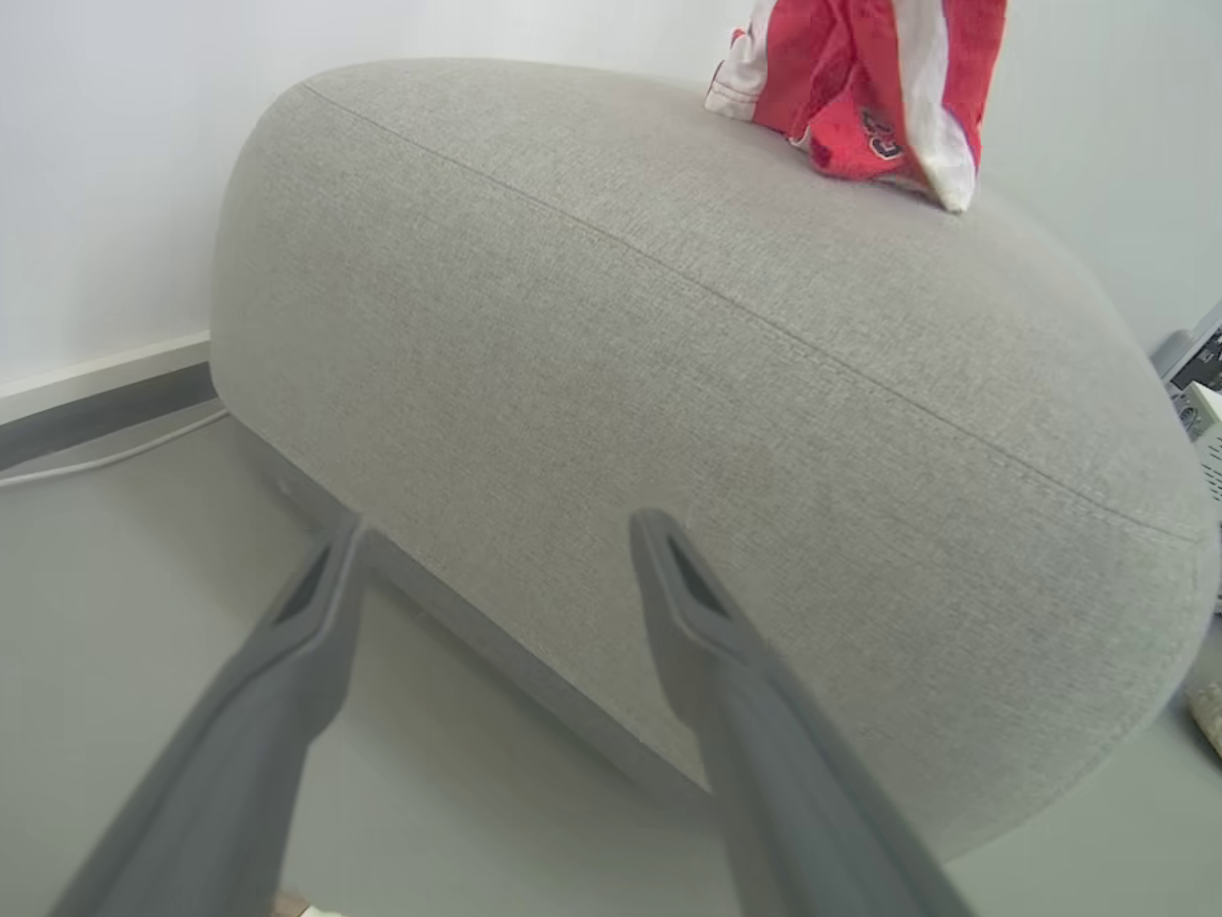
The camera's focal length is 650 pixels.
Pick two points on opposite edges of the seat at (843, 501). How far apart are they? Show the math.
Real span ≈ 52.3 cm
Opposite edges: (215, 270), (1204, 634)
Apparent span = √((1204 - 215)² + (634 - 270)²) = 1054 px
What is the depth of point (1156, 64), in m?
0.98
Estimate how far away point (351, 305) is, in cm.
35.1
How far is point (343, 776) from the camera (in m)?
0.42
